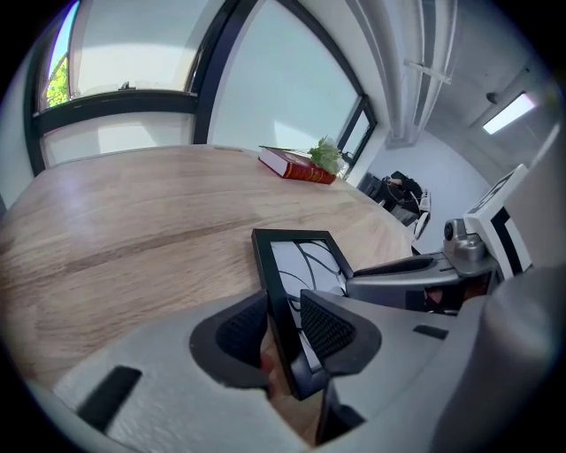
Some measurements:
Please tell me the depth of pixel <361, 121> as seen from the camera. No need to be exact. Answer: 156 centimetres
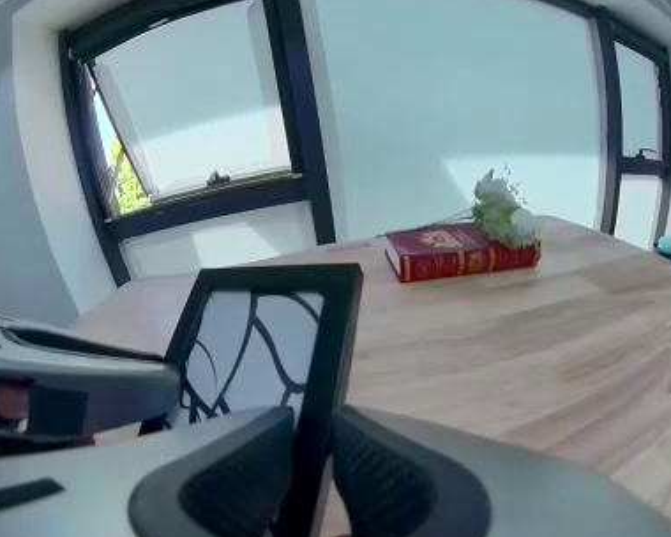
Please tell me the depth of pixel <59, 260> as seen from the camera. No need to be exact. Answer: 64 centimetres
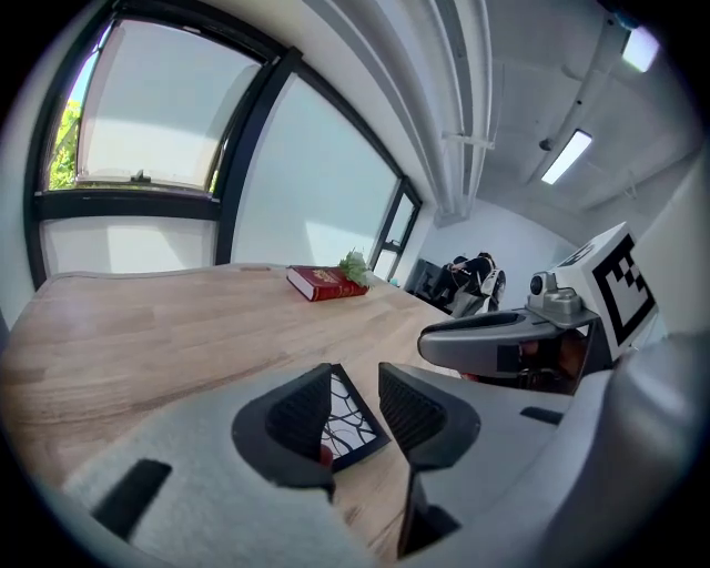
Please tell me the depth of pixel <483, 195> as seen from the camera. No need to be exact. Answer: 275 centimetres
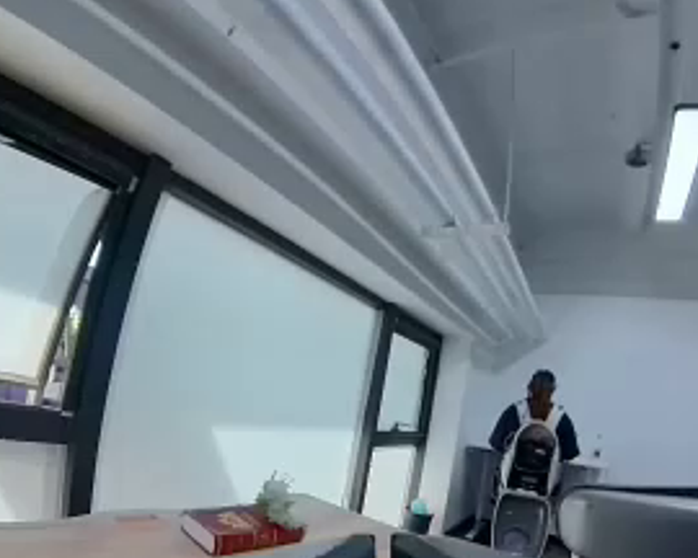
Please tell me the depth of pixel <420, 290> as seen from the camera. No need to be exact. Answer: 230 centimetres
